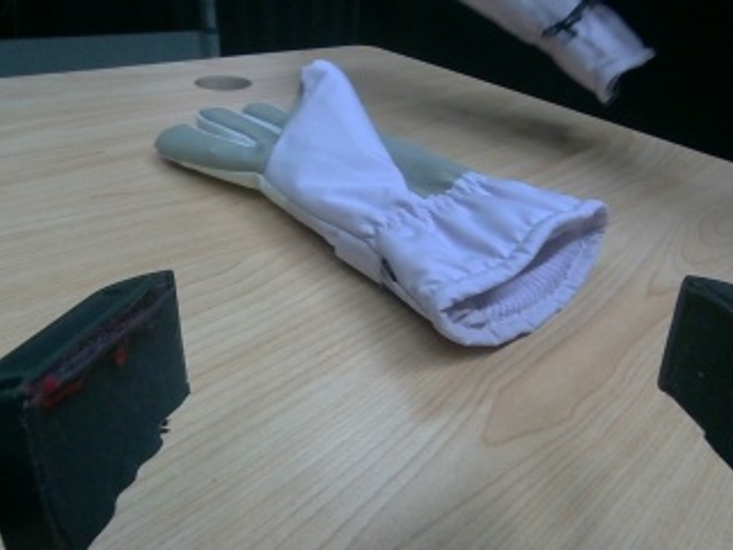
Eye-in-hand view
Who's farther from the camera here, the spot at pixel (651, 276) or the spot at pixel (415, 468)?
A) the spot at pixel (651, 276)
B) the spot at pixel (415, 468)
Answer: A
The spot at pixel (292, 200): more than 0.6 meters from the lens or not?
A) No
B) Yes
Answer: A
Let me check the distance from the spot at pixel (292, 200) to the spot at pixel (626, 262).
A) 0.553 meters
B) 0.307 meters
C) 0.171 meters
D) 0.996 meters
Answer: C
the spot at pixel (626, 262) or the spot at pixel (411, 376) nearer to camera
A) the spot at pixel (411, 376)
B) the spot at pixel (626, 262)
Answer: A
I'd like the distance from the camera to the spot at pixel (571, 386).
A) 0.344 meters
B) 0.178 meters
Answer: B
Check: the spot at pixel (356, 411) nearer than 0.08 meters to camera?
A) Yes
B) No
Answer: B
